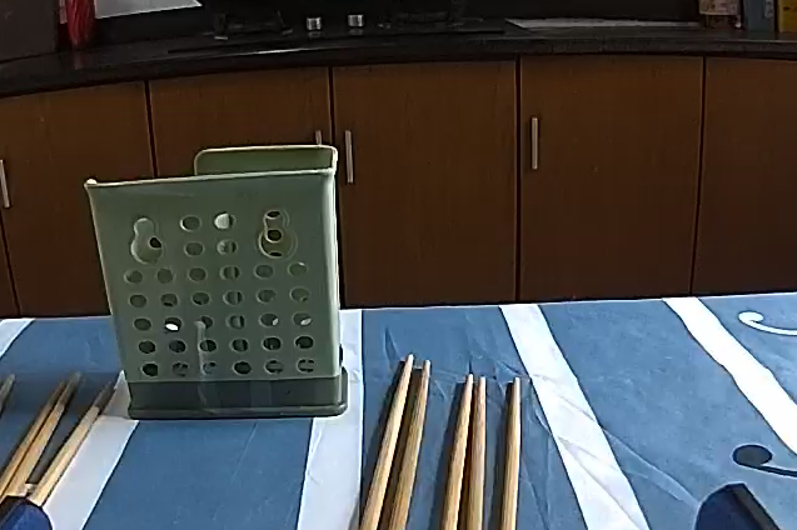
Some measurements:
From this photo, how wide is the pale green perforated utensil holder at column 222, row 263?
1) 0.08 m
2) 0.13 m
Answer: 2
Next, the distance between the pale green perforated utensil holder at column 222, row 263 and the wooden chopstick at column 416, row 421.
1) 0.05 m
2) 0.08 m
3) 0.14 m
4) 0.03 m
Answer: 3
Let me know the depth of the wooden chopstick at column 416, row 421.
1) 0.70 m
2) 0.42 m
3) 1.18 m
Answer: 2
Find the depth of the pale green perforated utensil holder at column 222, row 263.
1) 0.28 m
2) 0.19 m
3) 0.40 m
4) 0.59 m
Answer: 3
